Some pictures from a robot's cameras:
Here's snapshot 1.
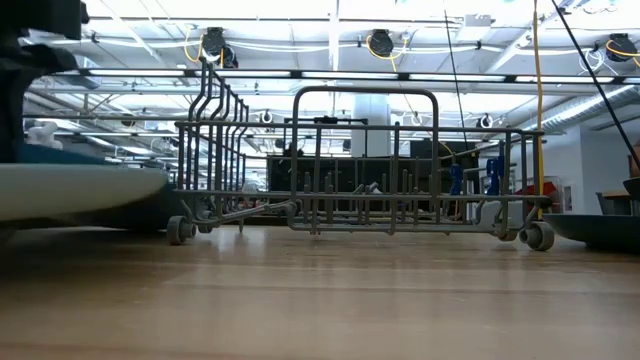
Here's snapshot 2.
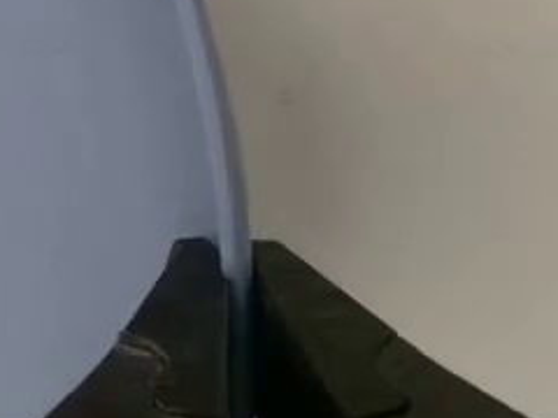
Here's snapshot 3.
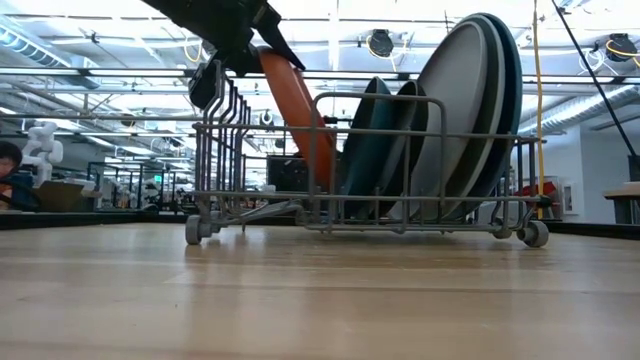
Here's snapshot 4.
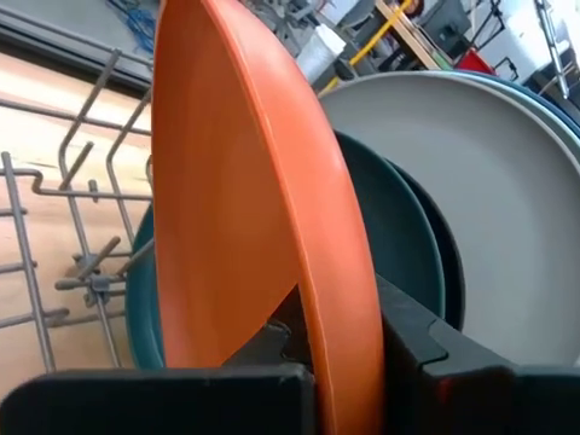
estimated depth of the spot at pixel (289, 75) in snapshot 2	17 centimeters
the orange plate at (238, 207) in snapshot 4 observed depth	17 centimeters
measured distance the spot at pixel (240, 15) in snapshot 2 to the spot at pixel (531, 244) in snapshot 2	8 centimeters
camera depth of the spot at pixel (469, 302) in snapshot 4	25 centimeters
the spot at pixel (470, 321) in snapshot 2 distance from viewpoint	17 centimeters
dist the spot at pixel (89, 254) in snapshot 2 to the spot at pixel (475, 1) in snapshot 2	9 centimeters
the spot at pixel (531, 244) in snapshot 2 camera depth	16 centimeters
